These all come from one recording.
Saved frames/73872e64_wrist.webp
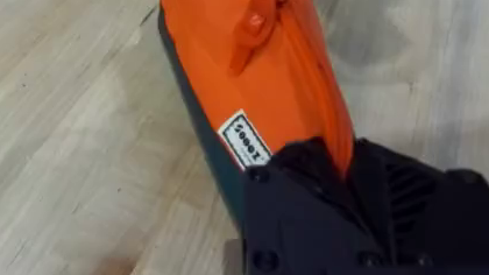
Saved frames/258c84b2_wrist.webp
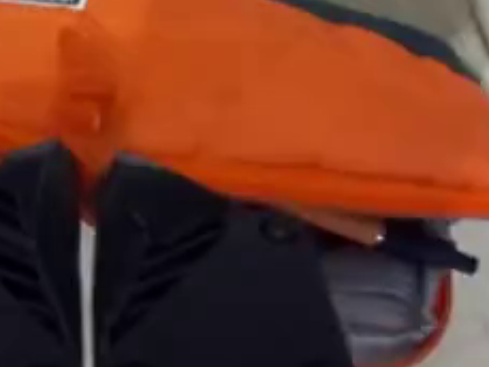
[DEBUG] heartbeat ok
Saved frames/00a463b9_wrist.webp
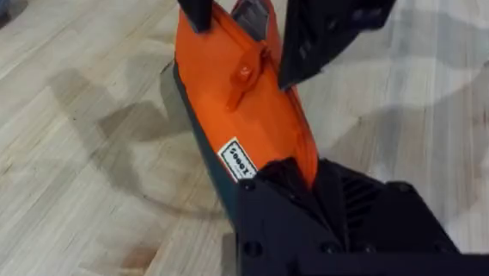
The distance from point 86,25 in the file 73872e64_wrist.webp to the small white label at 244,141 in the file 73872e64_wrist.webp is 0.187 metres.
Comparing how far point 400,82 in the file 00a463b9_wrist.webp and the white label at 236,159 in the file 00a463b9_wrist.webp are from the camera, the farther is point 400,82 in the file 00a463b9_wrist.webp.
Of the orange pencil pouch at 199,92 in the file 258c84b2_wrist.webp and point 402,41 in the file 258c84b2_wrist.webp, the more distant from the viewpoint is point 402,41 in the file 258c84b2_wrist.webp.
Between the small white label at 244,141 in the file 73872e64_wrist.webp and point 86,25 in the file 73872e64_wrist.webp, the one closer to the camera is the small white label at 244,141 in the file 73872e64_wrist.webp.
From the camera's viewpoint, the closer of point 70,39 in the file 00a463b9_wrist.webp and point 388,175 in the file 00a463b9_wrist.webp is point 388,175 in the file 00a463b9_wrist.webp.
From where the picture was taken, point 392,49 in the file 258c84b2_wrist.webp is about 0.269 metres away.
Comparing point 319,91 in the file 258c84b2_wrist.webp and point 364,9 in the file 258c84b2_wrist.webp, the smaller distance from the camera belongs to point 319,91 in the file 258c84b2_wrist.webp.
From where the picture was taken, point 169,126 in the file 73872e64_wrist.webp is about 0.279 metres away.
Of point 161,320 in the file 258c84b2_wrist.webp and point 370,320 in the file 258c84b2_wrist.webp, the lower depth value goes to point 161,320 in the file 258c84b2_wrist.webp.
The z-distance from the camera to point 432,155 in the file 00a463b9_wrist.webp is 0.305 metres.
